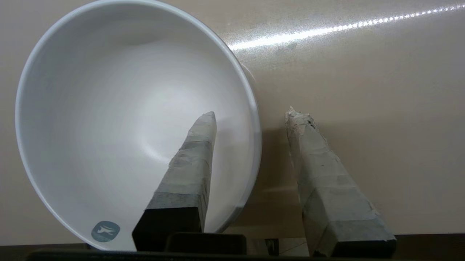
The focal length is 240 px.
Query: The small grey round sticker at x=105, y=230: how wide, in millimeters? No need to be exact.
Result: ~11 millimeters
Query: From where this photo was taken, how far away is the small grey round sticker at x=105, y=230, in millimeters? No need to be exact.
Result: ~118 millimeters
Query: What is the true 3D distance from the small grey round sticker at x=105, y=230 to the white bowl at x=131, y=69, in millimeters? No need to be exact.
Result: ~85 millimeters
